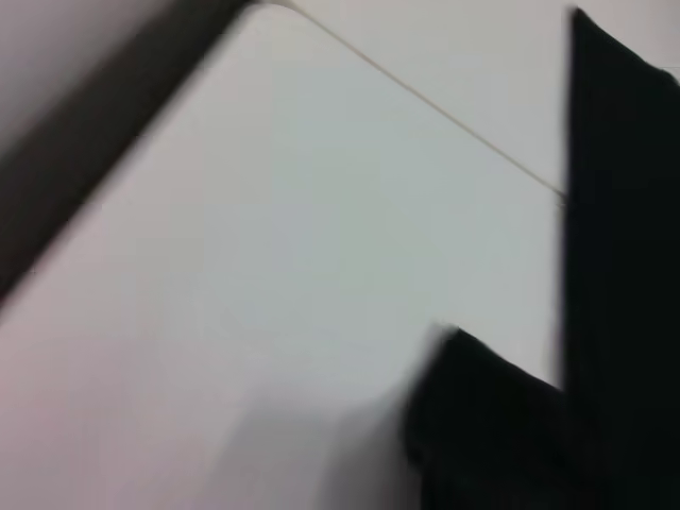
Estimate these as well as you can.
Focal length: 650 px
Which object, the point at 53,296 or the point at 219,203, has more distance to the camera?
My answer is the point at 219,203.

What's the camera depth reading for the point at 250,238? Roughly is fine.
About 27 centimeters.

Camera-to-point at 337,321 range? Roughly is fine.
27 centimeters.

